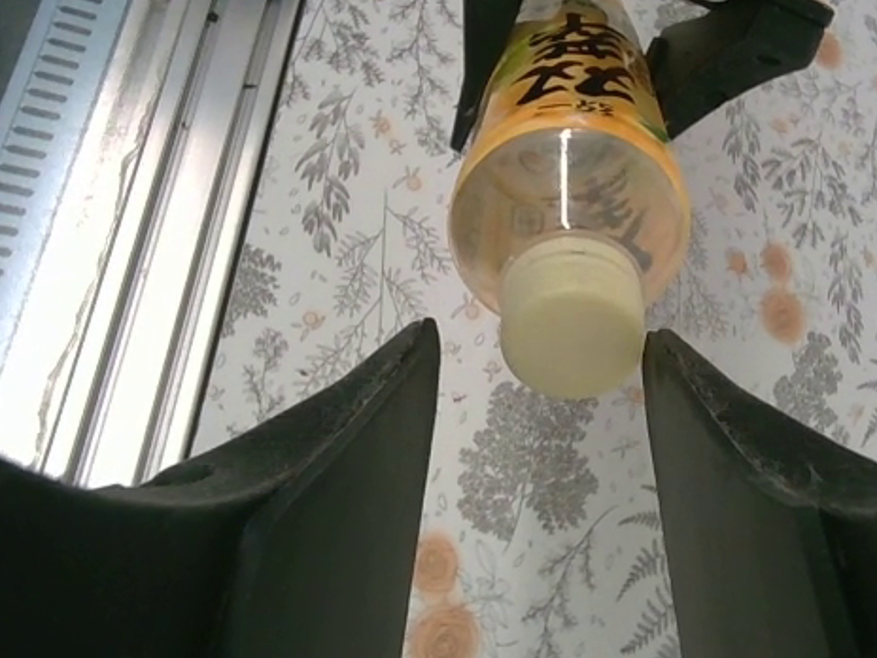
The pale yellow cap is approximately 3 centimeters in width.
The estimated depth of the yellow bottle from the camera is 17 centimeters.
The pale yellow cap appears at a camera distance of 14 centimeters.
